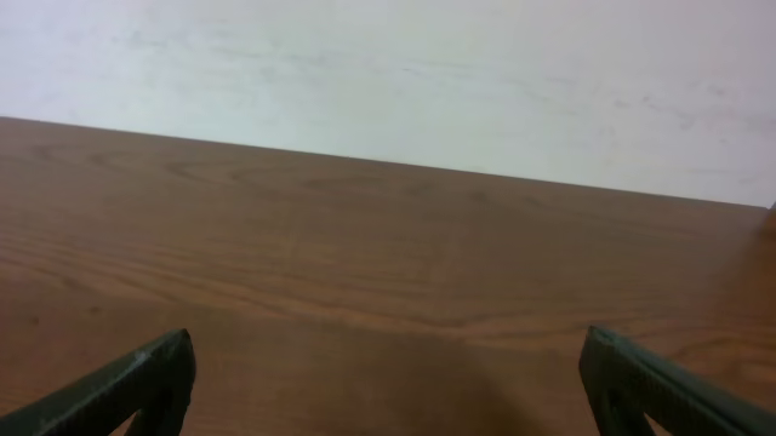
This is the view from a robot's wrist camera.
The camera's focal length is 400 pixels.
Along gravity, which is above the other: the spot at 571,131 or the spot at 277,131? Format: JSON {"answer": "spot at 571,131"}
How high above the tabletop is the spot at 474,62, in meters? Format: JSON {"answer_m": 0.160}
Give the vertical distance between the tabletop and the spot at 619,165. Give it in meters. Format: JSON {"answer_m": 0.041}
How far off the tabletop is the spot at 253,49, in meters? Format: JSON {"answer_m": 0.143}
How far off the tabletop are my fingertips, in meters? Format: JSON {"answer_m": 0.167}
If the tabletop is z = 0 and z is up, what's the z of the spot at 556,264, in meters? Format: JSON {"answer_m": 0.000}
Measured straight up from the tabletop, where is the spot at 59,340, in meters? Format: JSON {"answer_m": 0.000}
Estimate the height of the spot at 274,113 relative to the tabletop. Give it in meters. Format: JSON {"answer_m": 0.056}
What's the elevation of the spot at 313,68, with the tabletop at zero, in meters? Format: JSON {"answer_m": 0.128}
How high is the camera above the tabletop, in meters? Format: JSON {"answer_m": 0.246}
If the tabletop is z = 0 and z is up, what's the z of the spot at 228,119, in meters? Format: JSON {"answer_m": 0.038}
